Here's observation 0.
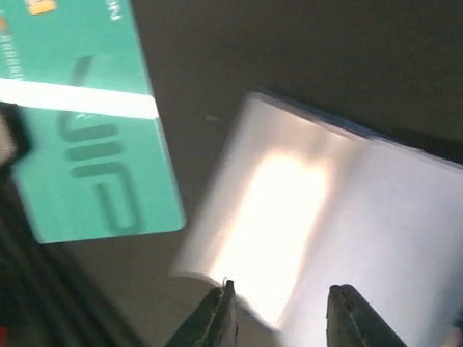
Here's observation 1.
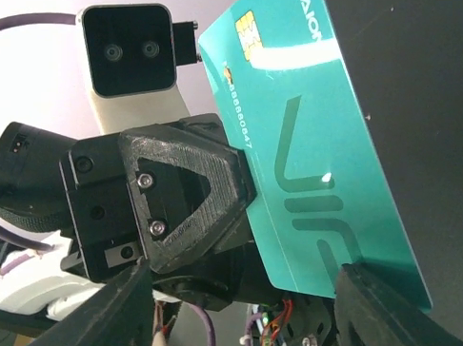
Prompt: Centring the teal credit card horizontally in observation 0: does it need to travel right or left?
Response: right

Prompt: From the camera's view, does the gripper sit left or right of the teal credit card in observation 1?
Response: left

